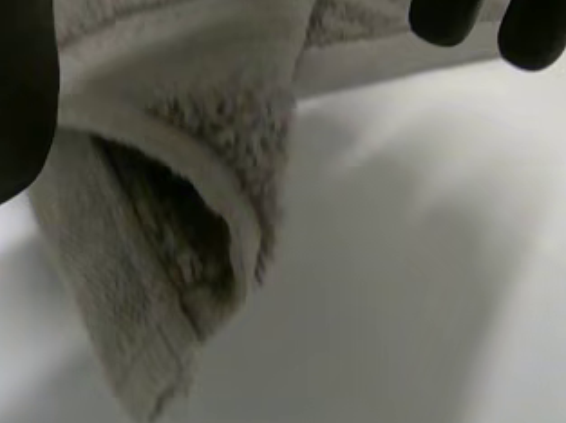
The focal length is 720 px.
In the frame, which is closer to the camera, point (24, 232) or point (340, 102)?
point (24, 232)

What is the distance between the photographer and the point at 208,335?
0.451 feet

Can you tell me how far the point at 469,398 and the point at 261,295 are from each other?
0.046 m

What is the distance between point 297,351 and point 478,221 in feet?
0.239

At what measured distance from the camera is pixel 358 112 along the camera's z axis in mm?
214

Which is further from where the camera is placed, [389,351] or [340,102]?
[340,102]

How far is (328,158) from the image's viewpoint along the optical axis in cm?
19.2

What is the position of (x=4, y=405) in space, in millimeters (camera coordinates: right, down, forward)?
(-45, 31, 119)

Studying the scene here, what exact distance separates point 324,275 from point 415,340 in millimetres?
23

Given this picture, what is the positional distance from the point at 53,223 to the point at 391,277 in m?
0.074

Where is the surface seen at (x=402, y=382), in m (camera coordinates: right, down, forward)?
(0.023, 0.033, 0.144)

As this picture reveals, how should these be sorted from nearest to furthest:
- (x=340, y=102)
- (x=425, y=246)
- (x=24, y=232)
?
(x=24, y=232)
(x=425, y=246)
(x=340, y=102)

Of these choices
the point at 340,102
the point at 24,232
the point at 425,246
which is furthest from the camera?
the point at 340,102

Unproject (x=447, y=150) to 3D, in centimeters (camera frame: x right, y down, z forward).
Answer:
(4.9, -1.8, 21.1)

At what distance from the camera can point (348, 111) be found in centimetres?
21.3

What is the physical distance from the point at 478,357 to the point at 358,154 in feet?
0.217

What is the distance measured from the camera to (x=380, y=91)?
228 mm

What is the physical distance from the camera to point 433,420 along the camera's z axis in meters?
0.140

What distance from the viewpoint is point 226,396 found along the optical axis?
13.1 centimetres

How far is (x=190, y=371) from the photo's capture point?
13.1cm

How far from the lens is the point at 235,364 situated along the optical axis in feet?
0.446

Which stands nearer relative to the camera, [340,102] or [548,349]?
[548,349]
